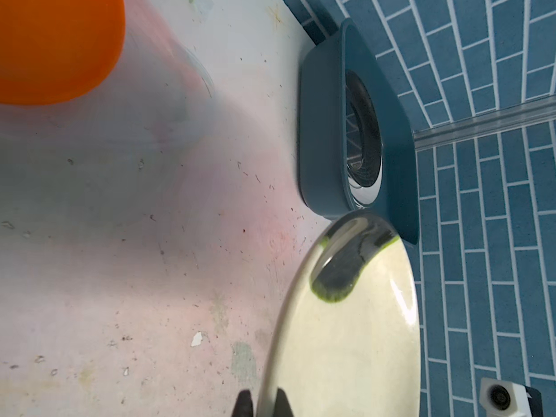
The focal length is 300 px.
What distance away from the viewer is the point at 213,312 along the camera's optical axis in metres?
0.253

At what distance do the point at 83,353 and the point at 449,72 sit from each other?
2.179ft

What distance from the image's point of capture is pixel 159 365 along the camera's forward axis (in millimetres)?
207

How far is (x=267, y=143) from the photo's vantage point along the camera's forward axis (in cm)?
35.0

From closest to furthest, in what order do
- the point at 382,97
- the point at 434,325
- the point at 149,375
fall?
the point at 149,375 < the point at 382,97 < the point at 434,325

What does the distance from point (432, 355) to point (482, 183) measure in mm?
367

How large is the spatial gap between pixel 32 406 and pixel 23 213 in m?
0.097

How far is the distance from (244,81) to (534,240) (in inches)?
24.92

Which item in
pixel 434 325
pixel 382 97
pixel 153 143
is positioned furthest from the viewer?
pixel 434 325

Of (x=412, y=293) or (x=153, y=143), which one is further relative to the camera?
(x=153, y=143)

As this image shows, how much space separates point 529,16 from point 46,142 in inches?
24.22

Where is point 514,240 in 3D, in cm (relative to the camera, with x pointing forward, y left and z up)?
(63.4, -47.2, -6.2)

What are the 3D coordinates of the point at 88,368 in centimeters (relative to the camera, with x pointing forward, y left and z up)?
(17.1, 11.6, -9.1)

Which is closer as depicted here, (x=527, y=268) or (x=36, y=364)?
(x=36, y=364)

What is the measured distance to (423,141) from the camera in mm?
773

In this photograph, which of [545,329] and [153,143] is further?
[545,329]

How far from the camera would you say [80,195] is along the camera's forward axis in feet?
0.586

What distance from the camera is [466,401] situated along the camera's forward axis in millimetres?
608

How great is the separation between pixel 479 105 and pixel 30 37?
0.758m

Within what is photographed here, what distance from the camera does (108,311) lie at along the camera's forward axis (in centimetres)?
18.3

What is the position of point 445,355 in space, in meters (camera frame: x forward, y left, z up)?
(0.648, -0.353, -0.294)

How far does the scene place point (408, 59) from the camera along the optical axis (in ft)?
1.812

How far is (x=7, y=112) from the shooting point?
156 mm
